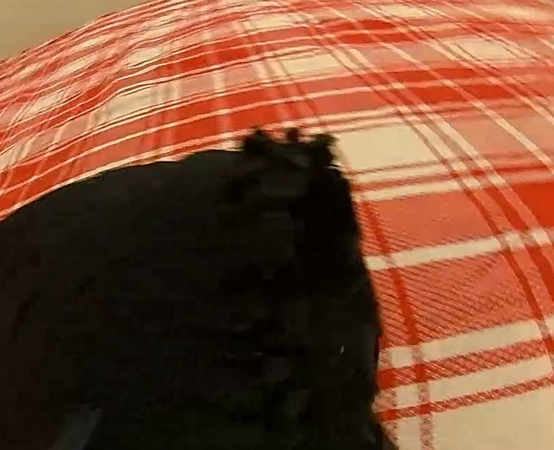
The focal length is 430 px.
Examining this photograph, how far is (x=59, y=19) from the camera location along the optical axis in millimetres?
1679

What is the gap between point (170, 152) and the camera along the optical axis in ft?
0.887

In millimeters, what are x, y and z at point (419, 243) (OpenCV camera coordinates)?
(59, 6, 171)

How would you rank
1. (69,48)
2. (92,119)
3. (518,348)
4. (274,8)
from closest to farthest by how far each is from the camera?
1. (518,348)
2. (92,119)
3. (274,8)
4. (69,48)

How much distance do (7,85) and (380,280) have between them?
905 mm

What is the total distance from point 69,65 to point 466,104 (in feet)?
2.198

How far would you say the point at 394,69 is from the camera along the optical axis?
324 millimetres

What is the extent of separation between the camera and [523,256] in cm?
15.7

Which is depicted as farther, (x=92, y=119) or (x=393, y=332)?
(x=92, y=119)

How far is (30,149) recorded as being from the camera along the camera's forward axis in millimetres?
380

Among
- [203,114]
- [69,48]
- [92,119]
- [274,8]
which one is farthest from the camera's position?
[69,48]

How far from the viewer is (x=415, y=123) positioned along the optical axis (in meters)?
0.248

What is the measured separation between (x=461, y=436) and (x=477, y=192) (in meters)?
0.119

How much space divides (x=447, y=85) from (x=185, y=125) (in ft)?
0.635

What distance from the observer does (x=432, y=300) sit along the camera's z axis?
0.491 ft

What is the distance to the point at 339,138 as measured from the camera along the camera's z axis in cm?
24.4

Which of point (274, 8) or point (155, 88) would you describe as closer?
point (155, 88)

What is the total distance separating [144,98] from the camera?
0.378 meters

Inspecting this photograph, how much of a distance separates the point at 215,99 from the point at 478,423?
29.3 centimetres

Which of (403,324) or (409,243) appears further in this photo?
(409,243)

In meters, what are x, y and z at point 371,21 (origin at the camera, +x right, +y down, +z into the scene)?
(0.115, -0.242, 0.455)

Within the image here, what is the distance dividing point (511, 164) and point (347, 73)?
167 millimetres

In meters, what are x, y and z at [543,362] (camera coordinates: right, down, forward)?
(0.094, 0.042, 0.122)
